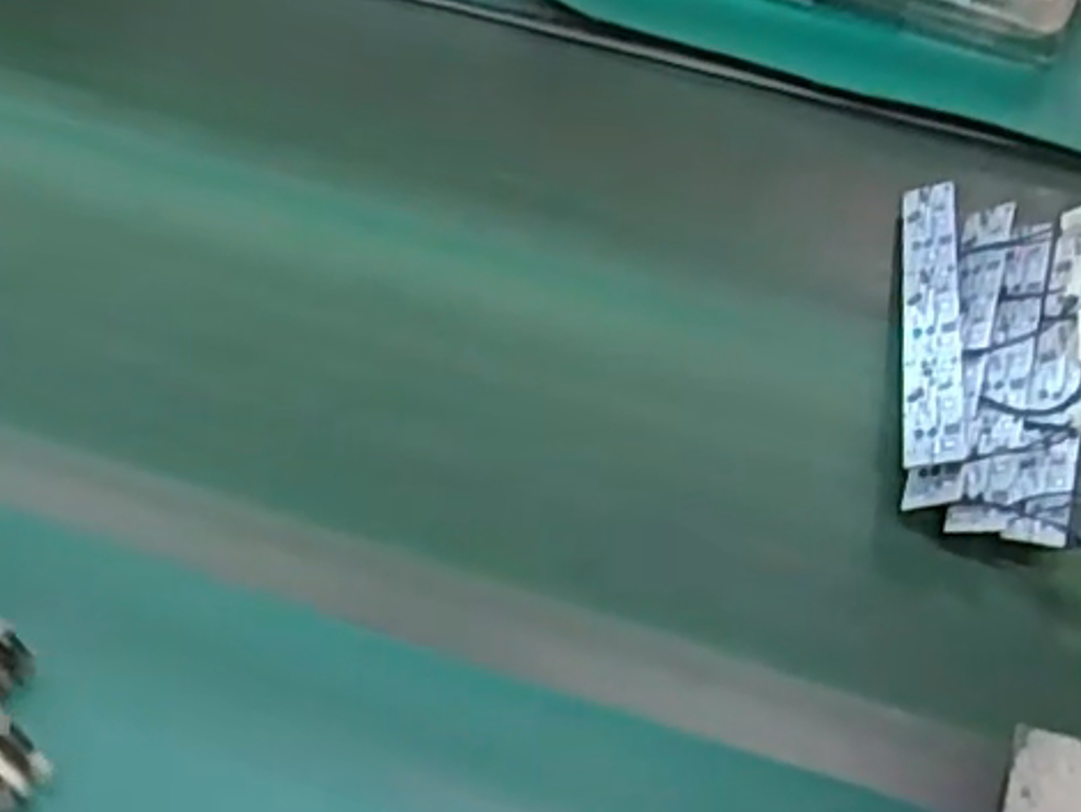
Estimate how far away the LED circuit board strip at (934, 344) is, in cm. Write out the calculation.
Edge pixels: (928, 186), (936, 468)
True size ≈ 12.6 cm
Size in the image = √((936 − 928)² + (468 − 186)²) = 282 px
Focal length ≈ 1310 px
Distance from the camera = focal length × true size / size in the image = 1310 × 12.6 / 282 = 58.5 cm
